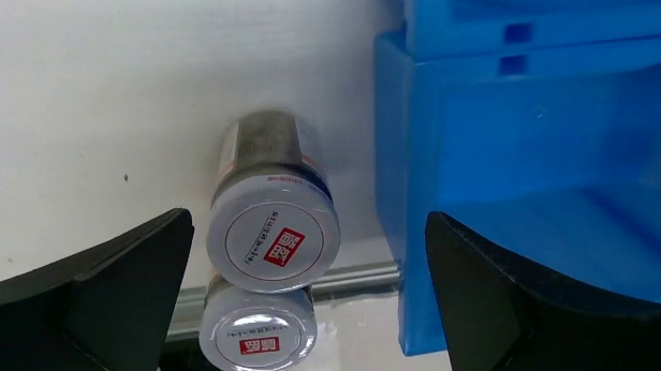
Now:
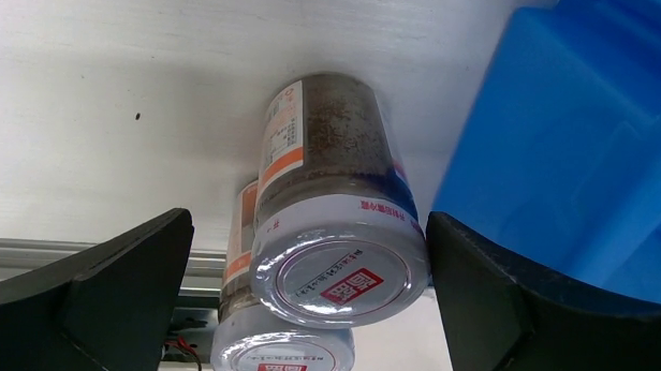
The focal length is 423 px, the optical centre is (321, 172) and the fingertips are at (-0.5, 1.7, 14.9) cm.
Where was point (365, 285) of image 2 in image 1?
[293, 244]
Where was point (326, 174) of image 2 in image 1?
[248, 167]
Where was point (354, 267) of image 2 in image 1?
[278, 228]
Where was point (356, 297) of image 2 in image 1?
[291, 256]
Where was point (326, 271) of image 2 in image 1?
[260, 236]
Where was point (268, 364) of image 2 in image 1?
[246, 339]
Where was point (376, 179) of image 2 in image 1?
[286, 166]
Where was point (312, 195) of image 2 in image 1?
[237, 181]
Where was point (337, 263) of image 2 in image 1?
[264, 226]
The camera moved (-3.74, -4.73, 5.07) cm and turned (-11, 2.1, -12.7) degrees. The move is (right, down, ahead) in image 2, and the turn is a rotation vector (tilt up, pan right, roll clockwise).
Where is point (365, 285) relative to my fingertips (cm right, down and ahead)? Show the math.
In image 1: (293, 244)
Lens distortion: small
Without the rotation = (293, 244) rotated by (11, -2.1, 12.7) degrees = (272, 153)
Shift in y = 153 - 285 = -132 px
Pixels from centre = 153 - 172 = -19 px
Depth = (focal length * move down - pixels from centre * move ahead) / shift = (423 * (-4.73) - (-19) * 5.07) / (-132) = (-2000.79 - (-96.33)) / (-132) = -1904.46 / (-132) = 14.4 cm
Right of the camera = (x - centre x) * depth / focal length = (365 - 321) * 14.4 / 423 = 1.5 cm
Down from the camera = (y - centre y) * depth / focal length = (285 - 172) * 14.4 / 423 = 3.8 cm
Offset = (right, down, depth) - fingertips = (1.5, 3.8, 14.4) - (-0.5, 1.7, 14.9) = (2.0, 2.1, -0.5) cm
Between the fingers? maybe
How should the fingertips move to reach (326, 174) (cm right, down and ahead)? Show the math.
In image 1: (248, 167)
Lens distortion: small
Without the rotation = (248, 167) rotated by (11, -2.1, 12.7) degrees = (242, 67)
Shift in y = 67 - 174 = -107 px
Pixels from centre = 67 - 172 = -105 px
Depth = (focal length * move down - pixels from centre * move ahead) / shift = (423 * (-4.73) - (-105) * 5.07) / (-107) = (-2000.79 - (-532.35)) / (-107) = -1468.44 / (-107) = 13.7 cm
Right of the camera = (x - centre x) * depth / focal length = (326 - 321) * 13.7 / 423 = 0.2 cm
Down from the camera = (y - centre y) * depth / focal length = (174 - 172) * 13.7 / 423 = 0.1 cm
Offset = (right, down, depth) - fingertips = (0.2, 0.1, 13.7) - (-0.5, 1.7, 14.9) = (0.7, -1.6, -1.2) cm
Between the fingers? no
